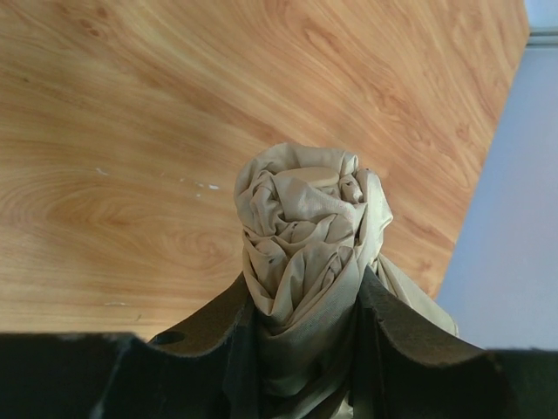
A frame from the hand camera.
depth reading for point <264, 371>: 9.2 cm
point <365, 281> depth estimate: 10.7 cm
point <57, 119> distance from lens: 20.6 cm
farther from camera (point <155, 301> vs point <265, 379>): point <155, 301>
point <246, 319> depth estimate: 8.3 cm
